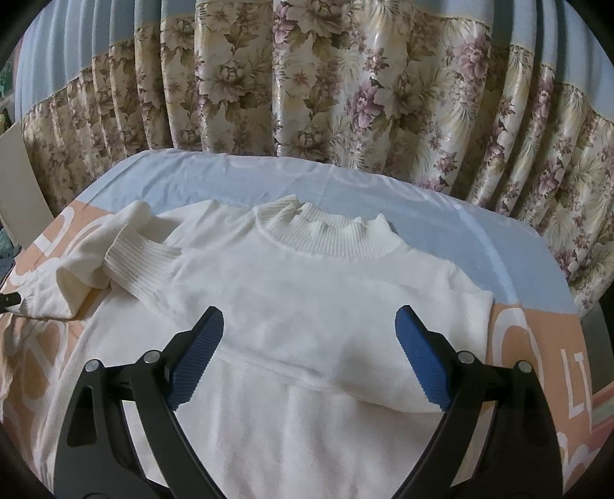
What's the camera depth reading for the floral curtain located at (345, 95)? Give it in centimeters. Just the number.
51.9
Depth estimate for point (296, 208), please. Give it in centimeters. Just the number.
31.4
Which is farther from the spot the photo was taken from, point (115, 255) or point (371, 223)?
point (371, 223)
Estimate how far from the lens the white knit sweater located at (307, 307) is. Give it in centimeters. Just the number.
21.0
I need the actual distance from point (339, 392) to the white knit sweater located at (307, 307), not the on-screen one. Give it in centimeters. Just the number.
8.3
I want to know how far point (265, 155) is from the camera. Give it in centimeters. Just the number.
73.6
